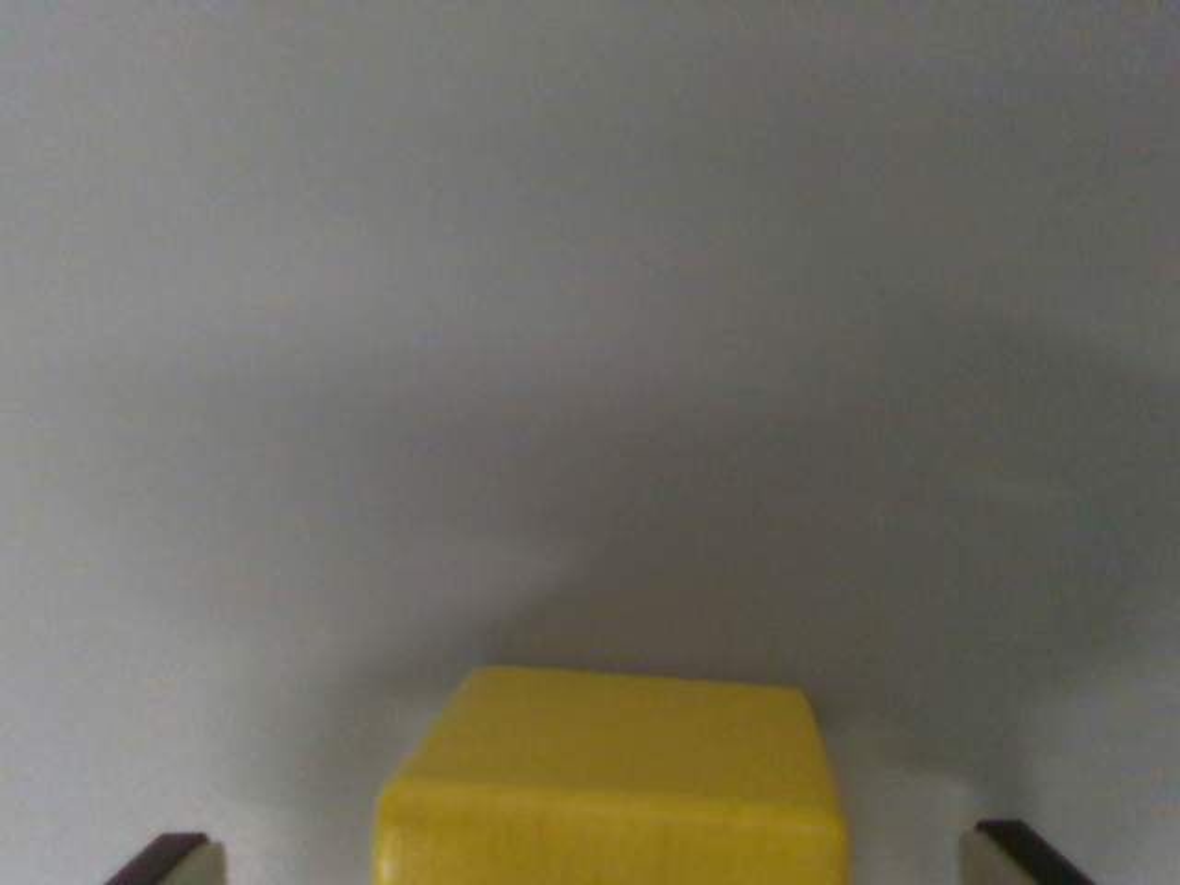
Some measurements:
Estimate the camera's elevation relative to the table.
~14.5 cm

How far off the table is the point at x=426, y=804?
~3.6 cm

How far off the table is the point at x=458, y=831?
~3.6 cm

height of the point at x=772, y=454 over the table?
~0.0 cm

